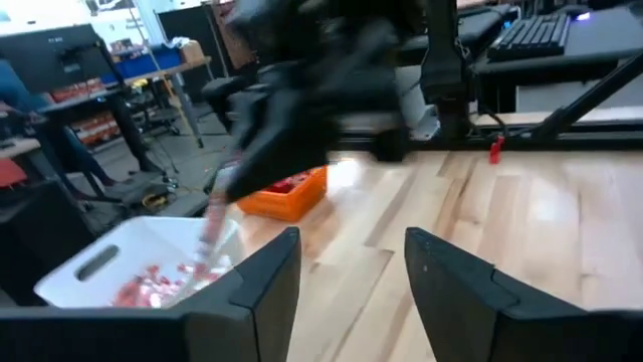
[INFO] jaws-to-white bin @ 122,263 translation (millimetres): left by 280, then down by 191, then forward by 269
